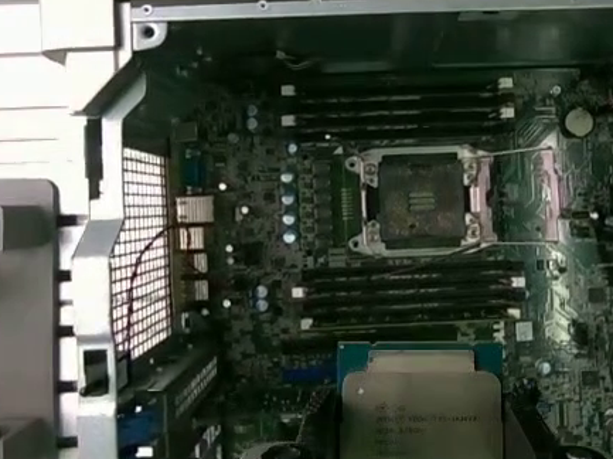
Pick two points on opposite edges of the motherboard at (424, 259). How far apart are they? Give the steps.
True span ≈ 28.6 cm
Endpoints: (184, 261), (597, 258)
Span in the image = √((597 − 184)² + (261 − 258)²) = 413 px
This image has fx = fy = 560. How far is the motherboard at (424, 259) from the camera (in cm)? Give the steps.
Depth = focal length × true span / span in the image = 560 × 28.6 / 413 = 38.8 cm
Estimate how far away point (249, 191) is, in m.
0.390
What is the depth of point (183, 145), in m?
0.375
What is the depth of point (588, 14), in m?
0.260
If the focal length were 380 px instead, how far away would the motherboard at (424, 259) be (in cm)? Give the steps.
Depth = focal length × true span / span in the image = 380 × 28.6 / 413 = 26.3 cm
